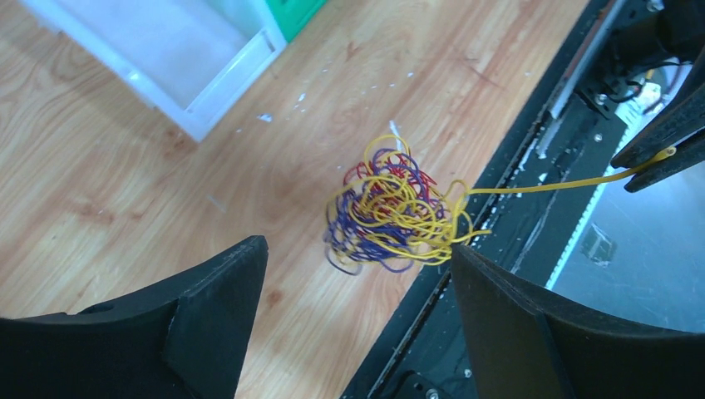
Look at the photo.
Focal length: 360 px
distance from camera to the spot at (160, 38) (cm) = 31.8
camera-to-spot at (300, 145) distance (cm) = 35.6
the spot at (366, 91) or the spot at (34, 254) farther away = spot at (366, 91)
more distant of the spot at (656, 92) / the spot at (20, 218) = spot at (656, 92)
